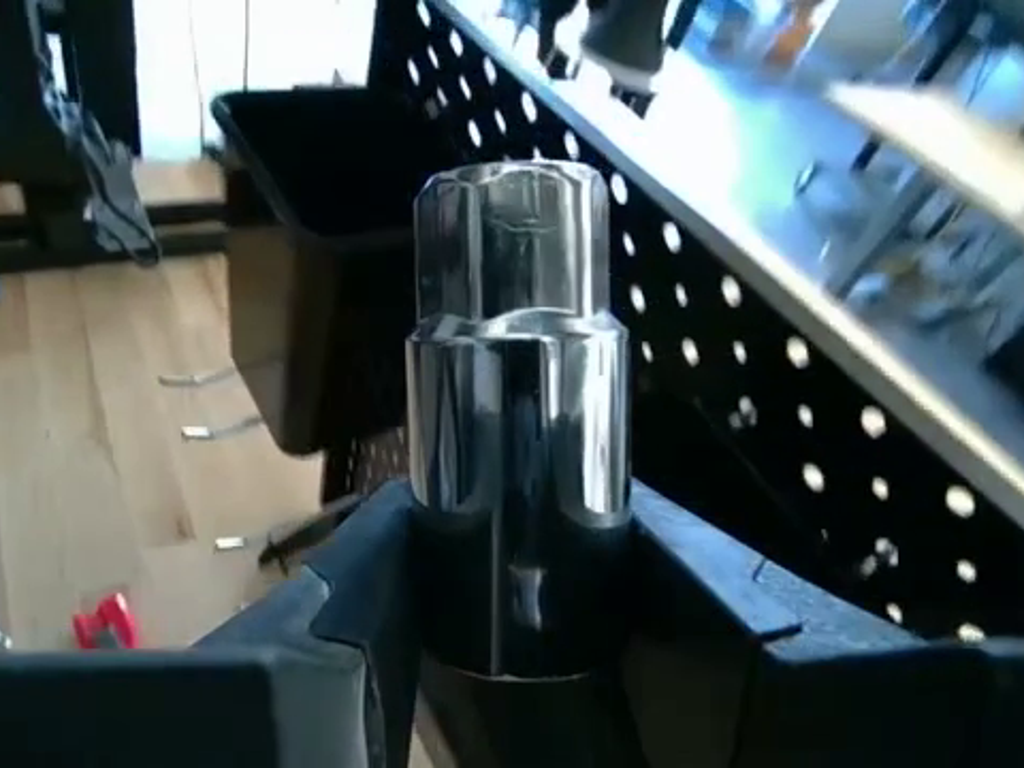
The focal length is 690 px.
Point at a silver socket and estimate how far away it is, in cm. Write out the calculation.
Location: (517, 365)
Edges: (514, 163), (521, 677)
Apparent size = √((521 - 514)² + (677 - 163)²) = 514 px
Real size ≈ 6.0 cm
Distance = focal length · real size / apparent size = 690 · 6.0 / 514 = 8.1 cm
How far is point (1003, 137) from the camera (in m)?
2.401
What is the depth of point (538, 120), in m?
0.239
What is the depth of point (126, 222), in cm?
71.6
